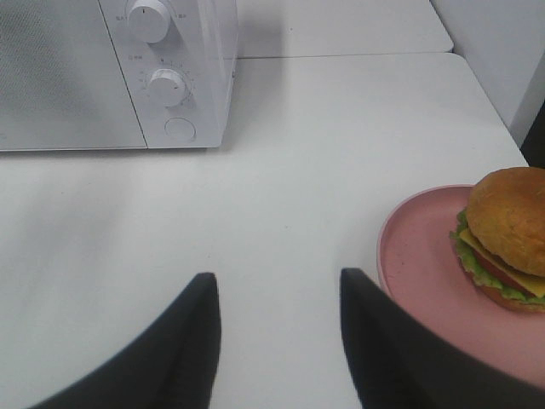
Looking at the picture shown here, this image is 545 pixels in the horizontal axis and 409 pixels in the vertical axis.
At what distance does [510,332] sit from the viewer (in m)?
0.365

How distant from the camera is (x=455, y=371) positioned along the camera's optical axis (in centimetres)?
6.9

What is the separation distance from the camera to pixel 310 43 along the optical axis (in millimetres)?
722

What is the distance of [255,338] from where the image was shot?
14.63 inches

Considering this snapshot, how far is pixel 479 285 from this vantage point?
394mm

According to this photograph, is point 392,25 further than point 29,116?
Yes

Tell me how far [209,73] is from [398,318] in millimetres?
402

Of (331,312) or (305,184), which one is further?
(305,184)

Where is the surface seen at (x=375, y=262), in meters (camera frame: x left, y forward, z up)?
(-0.102, 0.420, -0.071)

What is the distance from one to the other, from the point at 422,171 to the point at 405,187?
0.036 meters

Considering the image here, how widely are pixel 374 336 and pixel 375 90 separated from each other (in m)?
0.577

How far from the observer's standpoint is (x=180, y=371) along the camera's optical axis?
0.075 m

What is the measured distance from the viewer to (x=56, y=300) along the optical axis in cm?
40.5

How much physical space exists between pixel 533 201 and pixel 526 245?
3.5cm

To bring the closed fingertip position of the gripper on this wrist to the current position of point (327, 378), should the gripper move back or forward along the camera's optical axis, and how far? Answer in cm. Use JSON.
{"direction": "forward", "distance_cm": 22.6}

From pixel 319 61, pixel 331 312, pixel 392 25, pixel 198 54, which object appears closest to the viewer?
pixel 331 312

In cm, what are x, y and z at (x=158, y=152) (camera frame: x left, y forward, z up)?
(14.6, 54.8, 4.8)

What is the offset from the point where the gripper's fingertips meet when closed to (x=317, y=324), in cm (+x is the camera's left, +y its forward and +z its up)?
(-4.0, 25.8, -8.8)

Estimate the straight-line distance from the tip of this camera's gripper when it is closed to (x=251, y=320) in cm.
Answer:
27.7

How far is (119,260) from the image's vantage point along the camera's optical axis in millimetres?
434

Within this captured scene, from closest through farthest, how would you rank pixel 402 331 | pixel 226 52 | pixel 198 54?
pixel 402 331
pixel 198 54
pixel 226 52

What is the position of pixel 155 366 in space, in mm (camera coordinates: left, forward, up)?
(20, 73, -30)

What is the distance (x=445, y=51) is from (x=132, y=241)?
0.564m

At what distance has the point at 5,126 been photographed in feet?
1.660

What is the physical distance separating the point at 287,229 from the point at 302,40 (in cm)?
41.0

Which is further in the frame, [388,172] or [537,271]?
[388,172]

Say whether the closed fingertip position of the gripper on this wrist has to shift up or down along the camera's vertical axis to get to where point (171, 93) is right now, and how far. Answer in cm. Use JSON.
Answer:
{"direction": "up", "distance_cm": 13.2}
